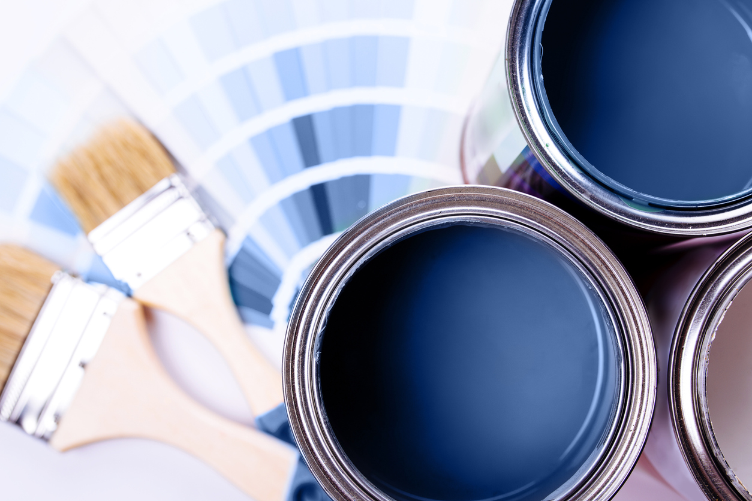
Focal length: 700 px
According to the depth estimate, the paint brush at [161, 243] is 12 inches from the camera.
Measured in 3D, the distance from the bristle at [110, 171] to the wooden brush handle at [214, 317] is 3 inches.
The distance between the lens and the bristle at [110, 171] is 12 inches.
